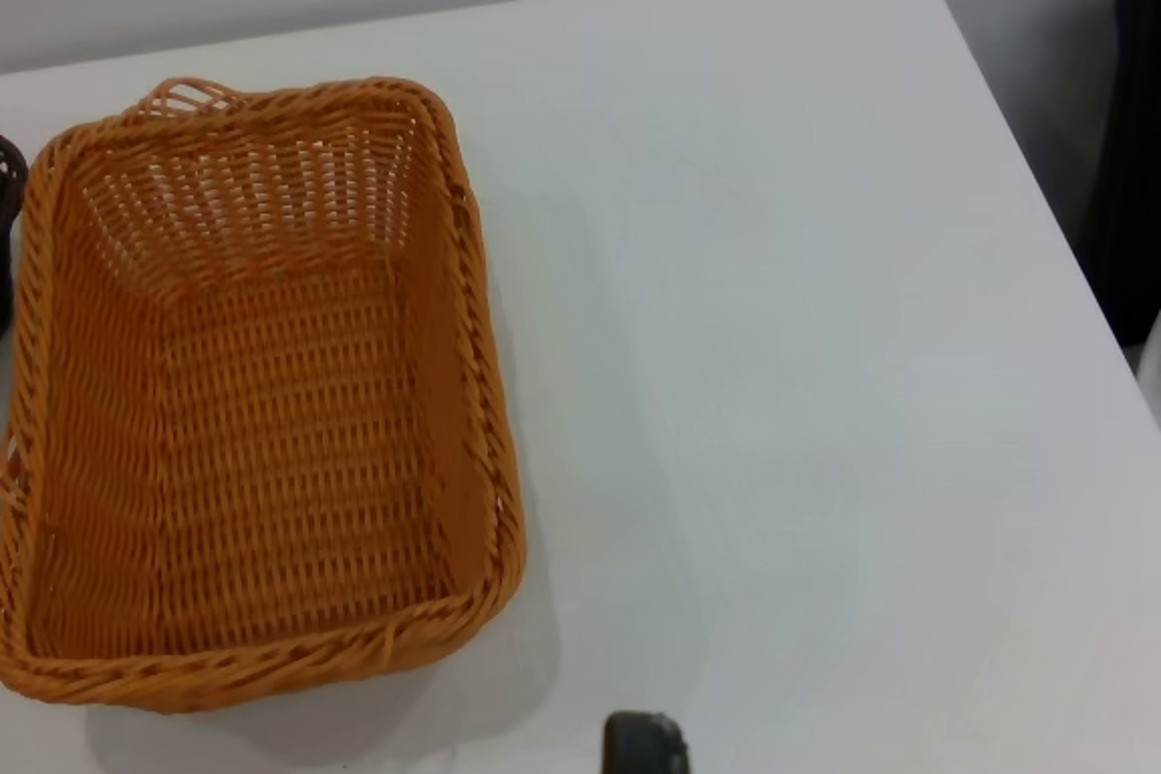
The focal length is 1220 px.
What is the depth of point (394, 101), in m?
0.541
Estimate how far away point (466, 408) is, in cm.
46.1
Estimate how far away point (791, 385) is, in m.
0.519
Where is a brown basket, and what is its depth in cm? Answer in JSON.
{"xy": [254, 472], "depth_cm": 53.1}
